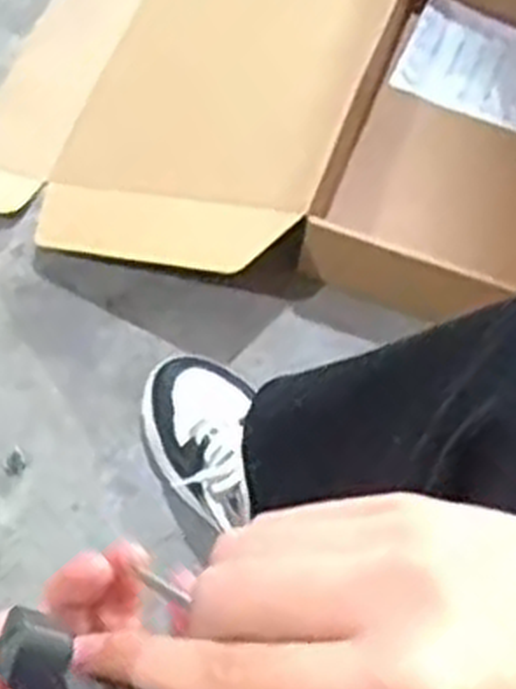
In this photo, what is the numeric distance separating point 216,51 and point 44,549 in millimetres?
510

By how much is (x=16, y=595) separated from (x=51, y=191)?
0.368 m

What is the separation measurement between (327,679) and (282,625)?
20mm

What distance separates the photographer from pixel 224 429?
2.704 ft

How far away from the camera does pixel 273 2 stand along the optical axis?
105.9 centimetres

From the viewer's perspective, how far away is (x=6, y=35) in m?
1.094

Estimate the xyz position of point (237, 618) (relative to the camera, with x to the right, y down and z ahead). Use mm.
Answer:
(-5, 62, 239)

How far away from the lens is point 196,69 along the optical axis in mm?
1063

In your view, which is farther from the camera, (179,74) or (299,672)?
(179,74)

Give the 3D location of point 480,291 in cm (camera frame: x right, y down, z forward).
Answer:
(18.3, -4.2, 90.9)

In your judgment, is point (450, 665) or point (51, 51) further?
point (51, 51)

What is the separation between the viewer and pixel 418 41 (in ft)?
3.740

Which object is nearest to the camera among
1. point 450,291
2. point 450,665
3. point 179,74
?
point 450,665

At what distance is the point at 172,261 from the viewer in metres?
0.917

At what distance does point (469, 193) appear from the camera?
1.063m

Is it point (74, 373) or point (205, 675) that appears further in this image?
point (74, 373)

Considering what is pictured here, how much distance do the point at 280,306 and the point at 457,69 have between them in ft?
1.099

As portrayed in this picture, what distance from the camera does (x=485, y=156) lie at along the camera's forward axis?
42.53 inches

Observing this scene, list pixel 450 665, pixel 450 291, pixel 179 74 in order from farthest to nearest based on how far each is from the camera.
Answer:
pixel 179 74 > pixel 450 291 > pixel 450 665

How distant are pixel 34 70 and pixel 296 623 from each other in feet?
3.064

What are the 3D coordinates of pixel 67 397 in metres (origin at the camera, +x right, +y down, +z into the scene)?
(-0.163, 0.046, 0.906)

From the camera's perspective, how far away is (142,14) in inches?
43.13
